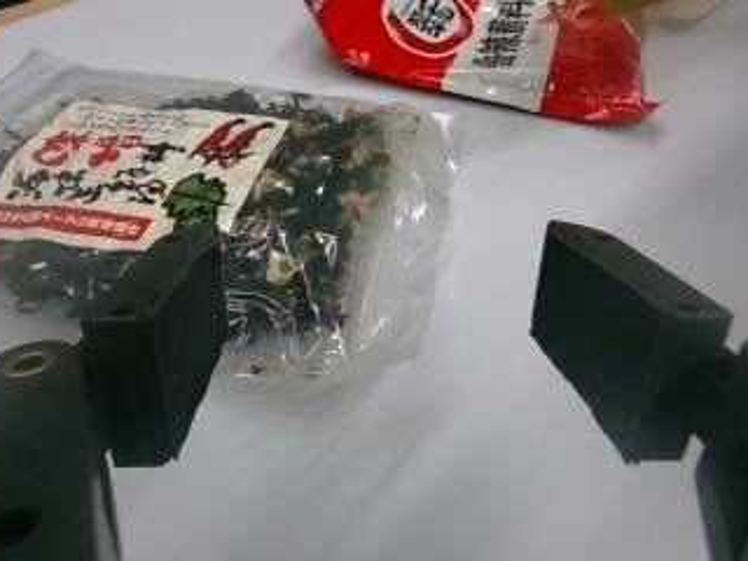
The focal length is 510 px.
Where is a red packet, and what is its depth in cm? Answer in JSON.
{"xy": [534, 54], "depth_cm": 31.1}
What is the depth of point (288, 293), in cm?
18.8
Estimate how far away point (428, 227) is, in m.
0.233
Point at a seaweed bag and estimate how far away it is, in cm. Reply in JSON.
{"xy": [94, 157], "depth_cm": 23.1}
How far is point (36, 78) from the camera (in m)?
0.296
